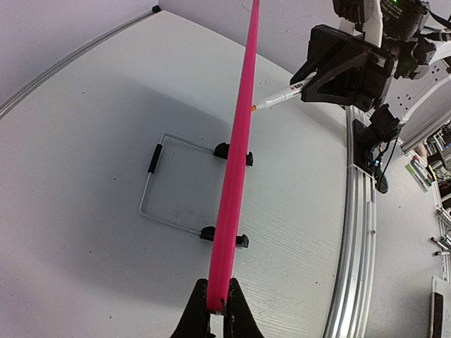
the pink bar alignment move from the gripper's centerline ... 0.0 centimetres to the right; 3.0 centimetres up.
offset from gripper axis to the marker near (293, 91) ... 6.2 centimetres to the right; 6.1 centimetres up.
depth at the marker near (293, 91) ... 19.0 centimetres.
